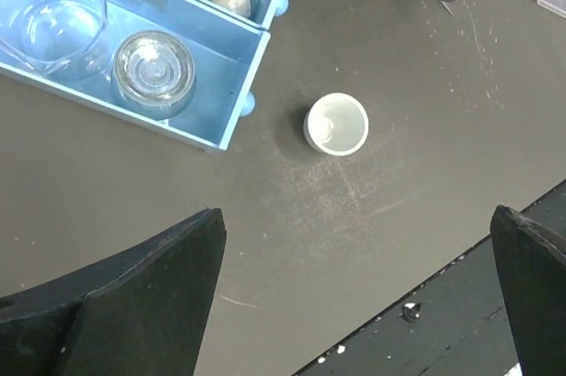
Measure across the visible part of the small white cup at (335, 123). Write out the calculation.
True size ≈ 4.5 cm
Endpoints: (309, 111), (365, 138)
Size in pixels = √((365 - 309)² + (138 - 111)²) = 62 px
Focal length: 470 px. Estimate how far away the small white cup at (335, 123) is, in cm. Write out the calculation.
Depth = focal length · true size / size in pixels = 470 · 4.5 / 62 = 34.1 cm
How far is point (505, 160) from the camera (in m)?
0.44
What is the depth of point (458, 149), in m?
0.42
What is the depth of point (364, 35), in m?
0.39
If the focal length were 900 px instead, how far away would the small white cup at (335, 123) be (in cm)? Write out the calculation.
Depth = focal length · true size / size in pixels = 900 · 4.5 / 62 = 65.3 cm
